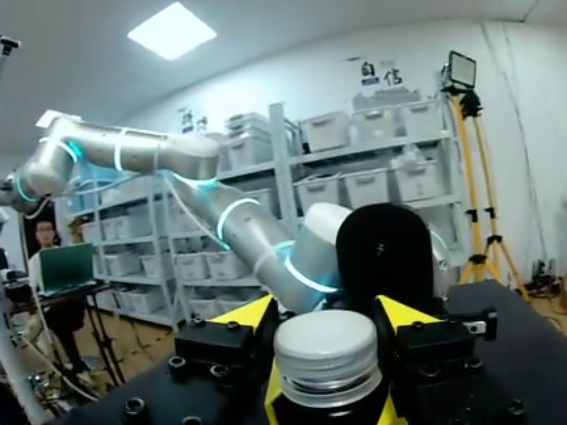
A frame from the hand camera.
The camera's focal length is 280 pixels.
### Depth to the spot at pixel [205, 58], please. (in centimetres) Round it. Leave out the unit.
239

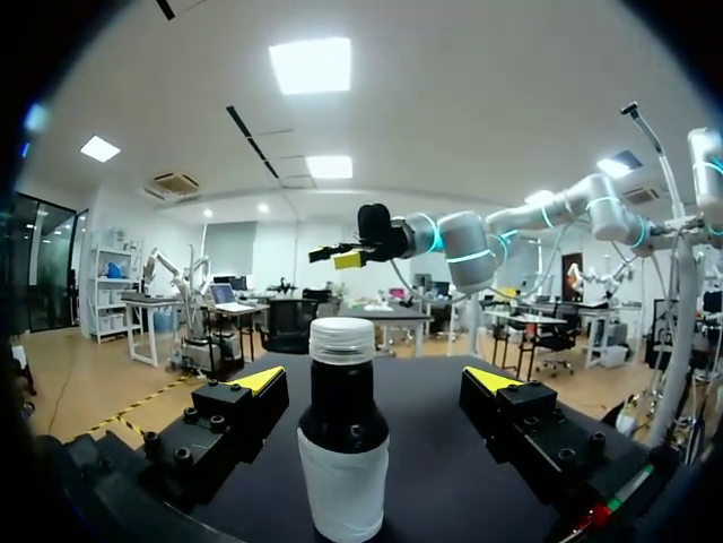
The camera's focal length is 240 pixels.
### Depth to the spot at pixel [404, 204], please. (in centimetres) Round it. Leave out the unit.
379

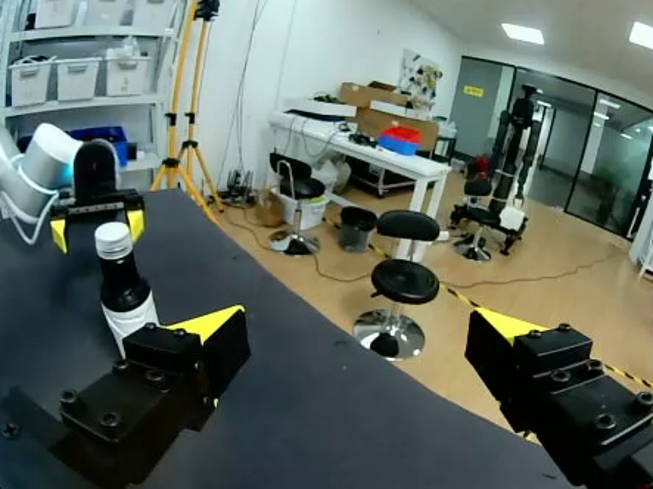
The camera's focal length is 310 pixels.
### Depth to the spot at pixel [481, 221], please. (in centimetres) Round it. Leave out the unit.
235

